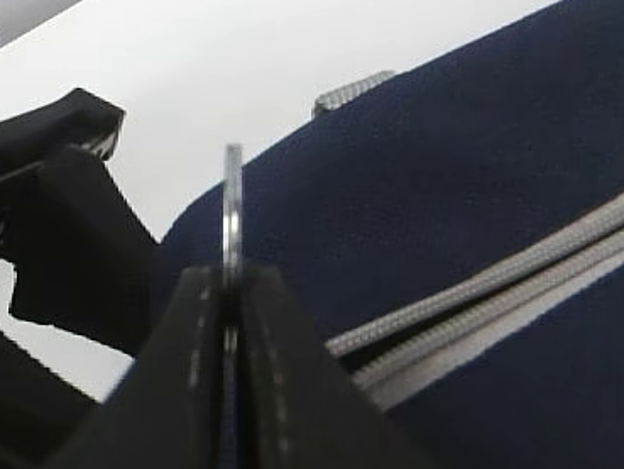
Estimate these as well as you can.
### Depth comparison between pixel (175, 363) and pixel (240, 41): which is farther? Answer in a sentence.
It would be pixel (240, 41).

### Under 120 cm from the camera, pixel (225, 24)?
yes

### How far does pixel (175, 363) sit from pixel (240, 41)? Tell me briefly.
About 59.5 cm apart.

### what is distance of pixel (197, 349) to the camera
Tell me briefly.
Maybe 9.3 cm.

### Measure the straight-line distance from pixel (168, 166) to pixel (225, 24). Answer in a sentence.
The distance is about 17.1 cm.

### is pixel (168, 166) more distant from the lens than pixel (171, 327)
yes

